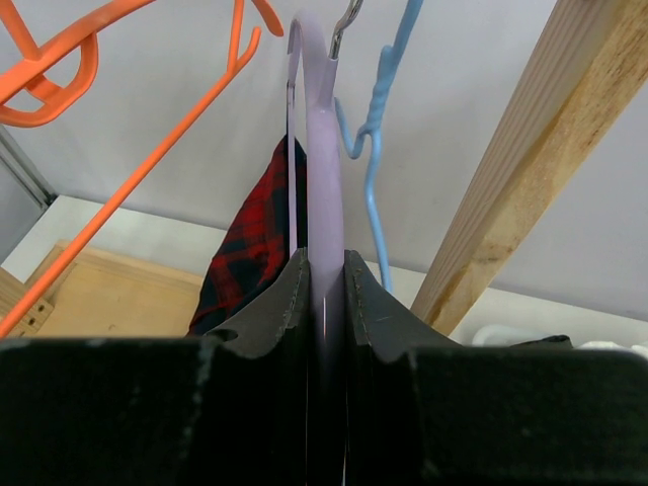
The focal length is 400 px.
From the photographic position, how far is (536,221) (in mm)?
149

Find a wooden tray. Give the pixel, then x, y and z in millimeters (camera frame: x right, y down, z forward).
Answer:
(112, 294), at (-352, 96, 668)

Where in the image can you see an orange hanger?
[133, 179]

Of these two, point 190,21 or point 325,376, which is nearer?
point 325,376

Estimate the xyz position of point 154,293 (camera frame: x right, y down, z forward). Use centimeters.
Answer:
(-28.2, 9.4, 67.1)

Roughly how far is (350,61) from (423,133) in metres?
0.122

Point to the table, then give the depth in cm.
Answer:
(123, 228), 76.0 cm

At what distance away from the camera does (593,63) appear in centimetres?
10.0

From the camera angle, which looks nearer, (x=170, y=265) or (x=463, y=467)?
(x=463, y=467)

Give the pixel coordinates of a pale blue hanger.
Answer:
[382, 85]

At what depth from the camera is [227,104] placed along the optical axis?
1.622ft

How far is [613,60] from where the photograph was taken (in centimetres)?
9.8

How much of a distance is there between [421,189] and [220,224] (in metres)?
0.372

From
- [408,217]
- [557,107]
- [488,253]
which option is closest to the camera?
[557,107]

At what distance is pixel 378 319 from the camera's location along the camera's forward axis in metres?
0.091

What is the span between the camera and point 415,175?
52.0 centimetres

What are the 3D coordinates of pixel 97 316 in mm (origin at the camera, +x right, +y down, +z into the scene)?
(-363, 129, 640)

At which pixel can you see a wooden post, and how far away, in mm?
(516,172), 137 mm

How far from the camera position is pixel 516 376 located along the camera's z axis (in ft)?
0.122

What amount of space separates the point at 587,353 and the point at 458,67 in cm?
43.0

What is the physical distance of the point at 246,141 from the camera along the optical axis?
531 mm

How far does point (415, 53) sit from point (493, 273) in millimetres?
304

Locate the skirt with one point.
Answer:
(254, 238)
